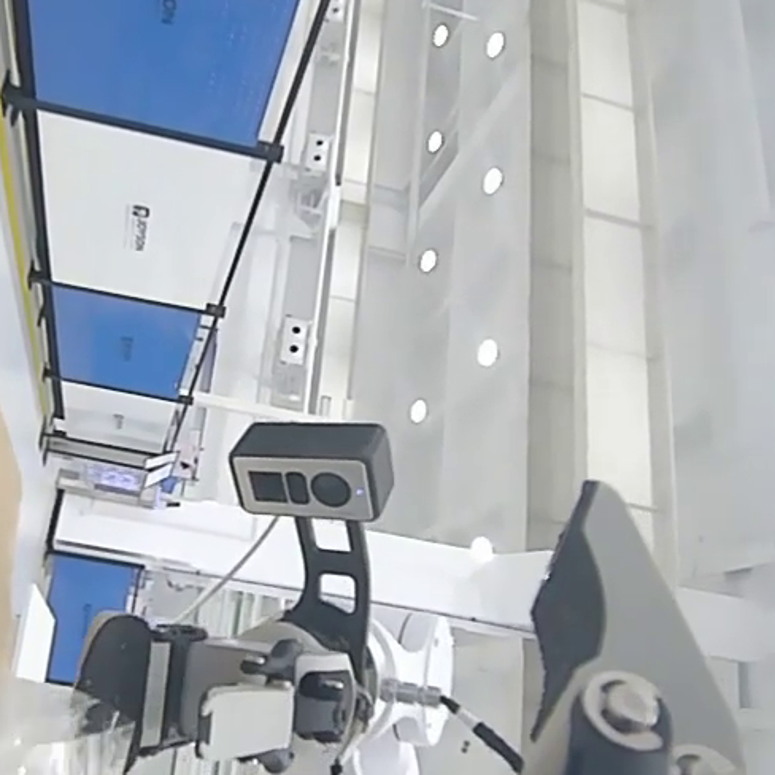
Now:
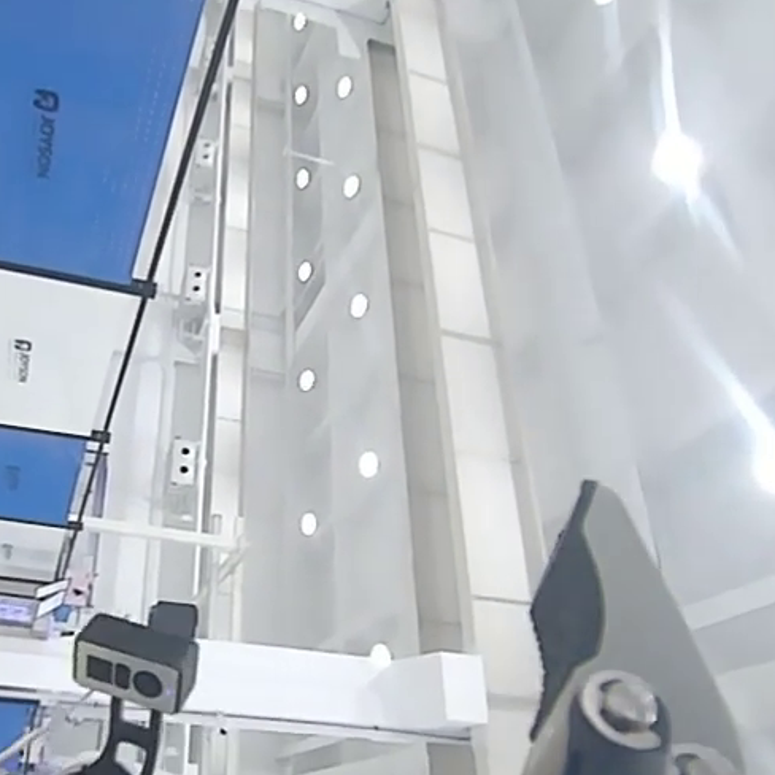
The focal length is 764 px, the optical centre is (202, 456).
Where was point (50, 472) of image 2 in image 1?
[162, 345]
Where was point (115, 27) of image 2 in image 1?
out of view
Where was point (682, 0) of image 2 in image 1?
out of view
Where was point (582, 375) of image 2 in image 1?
[744, 267]
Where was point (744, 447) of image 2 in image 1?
out of view
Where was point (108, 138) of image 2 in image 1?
out of view
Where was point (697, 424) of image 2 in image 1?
out of view
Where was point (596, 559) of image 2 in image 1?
on the gripper
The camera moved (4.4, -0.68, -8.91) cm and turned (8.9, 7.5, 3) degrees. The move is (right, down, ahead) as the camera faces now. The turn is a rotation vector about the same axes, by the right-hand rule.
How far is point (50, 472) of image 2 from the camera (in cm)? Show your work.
Match in image 1: (162, 345)
Lens distortion: small
Without the rotation = (162, 345) rotated by (-8.9, -7.5, -3) degrees = (59, 469)
Disparity in x = 59 − 50 = 9 px, too small to triangulate
Depth ≈ 455.1 cm
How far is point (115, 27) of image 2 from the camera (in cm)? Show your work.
Match in image 1: out of view, so can't triangulate
Depth ≈ 231.9 cm
